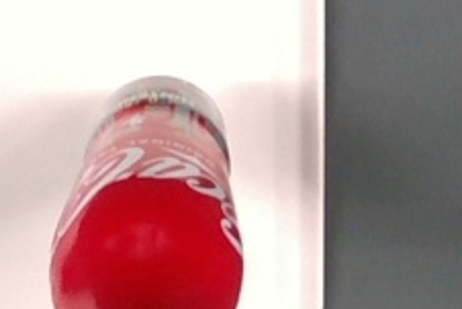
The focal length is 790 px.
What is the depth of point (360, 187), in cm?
40.8
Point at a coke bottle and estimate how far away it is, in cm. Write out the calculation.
Location: (146, 242)
Opposite edges: (56, 306), (234, 306)
Span in the image = 234 - 56 = 178 px
Physical span ~ 4.2 cm
Distance from the camera = focal length * physical span / span in the image = 790 * 4.2 / 178 = 18.6 cm
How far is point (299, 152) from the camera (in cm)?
40.1
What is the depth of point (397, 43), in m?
0.386
